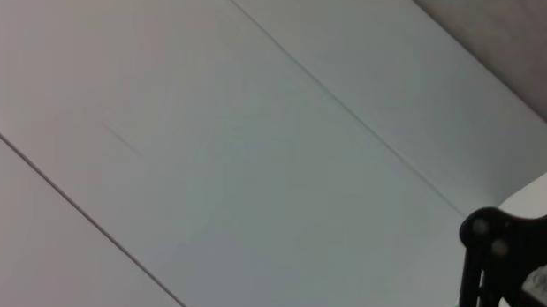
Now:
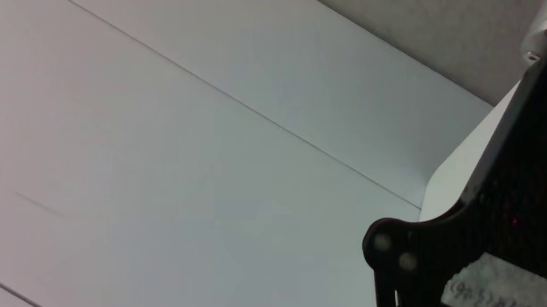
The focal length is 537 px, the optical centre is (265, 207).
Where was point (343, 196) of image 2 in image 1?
[409, 202]
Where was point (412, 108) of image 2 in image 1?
[494, 131]
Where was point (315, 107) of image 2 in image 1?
[399, 110]
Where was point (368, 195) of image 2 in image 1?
[435, 206]
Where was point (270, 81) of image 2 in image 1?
[359, 76]
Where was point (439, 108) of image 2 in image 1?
[521, 137]
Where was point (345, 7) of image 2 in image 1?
[446, 19]
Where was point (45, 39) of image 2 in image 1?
out of view
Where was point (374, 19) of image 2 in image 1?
[473, 37]
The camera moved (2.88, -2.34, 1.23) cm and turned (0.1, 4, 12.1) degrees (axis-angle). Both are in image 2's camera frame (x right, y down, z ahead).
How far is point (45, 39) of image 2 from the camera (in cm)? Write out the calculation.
In image 1: out of view, so can't triangulate
Estimated depth ≈ 63.3 cm
